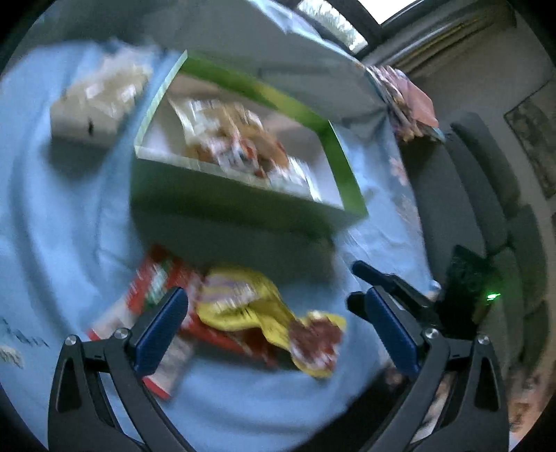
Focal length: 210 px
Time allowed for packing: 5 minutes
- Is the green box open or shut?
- The green box is open at the top.
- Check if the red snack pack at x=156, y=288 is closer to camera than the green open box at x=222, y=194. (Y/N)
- Y
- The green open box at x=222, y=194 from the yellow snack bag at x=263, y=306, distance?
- Straight line: 3.8 inches.
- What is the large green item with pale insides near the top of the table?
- It is a box with packets inside it.
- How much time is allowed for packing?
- The time allowed for packing is 5 minutes.
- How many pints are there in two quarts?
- Four pints
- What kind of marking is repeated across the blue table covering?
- It has a repeated pattern of small white shapes.
